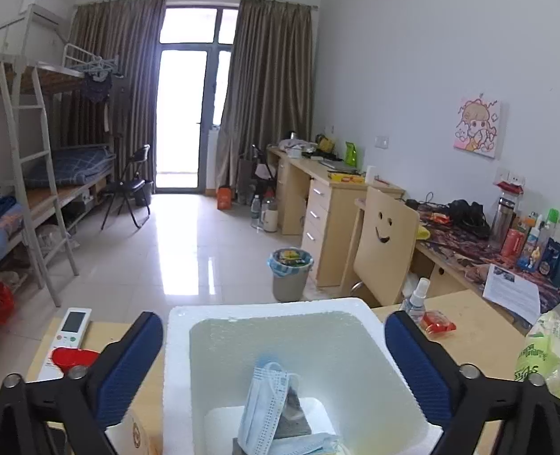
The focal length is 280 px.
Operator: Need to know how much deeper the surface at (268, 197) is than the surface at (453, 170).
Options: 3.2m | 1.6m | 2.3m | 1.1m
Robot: 1.6m
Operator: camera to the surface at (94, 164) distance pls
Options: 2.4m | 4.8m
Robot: 2.4m
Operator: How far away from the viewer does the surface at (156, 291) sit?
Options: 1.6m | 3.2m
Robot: 1.6m
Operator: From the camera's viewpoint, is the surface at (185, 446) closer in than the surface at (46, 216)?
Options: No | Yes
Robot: Yes
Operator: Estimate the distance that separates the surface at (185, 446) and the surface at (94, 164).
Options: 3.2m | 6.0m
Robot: 3.2m
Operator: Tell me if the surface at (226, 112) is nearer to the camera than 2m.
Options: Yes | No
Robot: No
